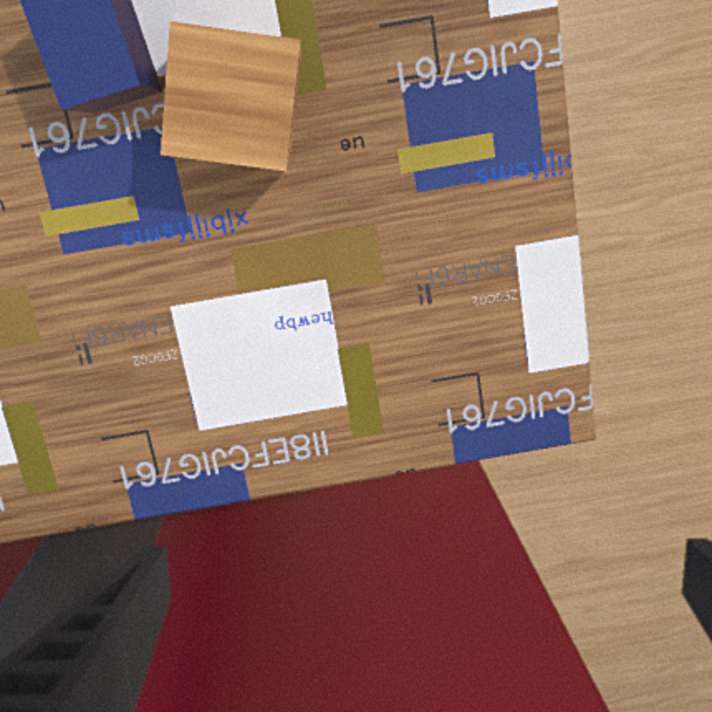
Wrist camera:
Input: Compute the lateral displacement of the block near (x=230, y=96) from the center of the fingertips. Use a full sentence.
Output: The lateral move that lines the hand up with the block near (x=230, y=96) is 6.5 cm to the left.
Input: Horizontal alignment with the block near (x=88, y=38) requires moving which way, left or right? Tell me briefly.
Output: Measured against the claw, the block near (x=88, y=38) lies left.
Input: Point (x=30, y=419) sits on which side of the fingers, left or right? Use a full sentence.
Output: From the hand's current position, point (x=30, y=419) is to the left.
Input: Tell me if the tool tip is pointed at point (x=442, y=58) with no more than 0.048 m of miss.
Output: No.
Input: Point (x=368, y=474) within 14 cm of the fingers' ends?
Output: No.
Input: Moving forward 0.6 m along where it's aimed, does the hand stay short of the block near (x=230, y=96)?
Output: No.
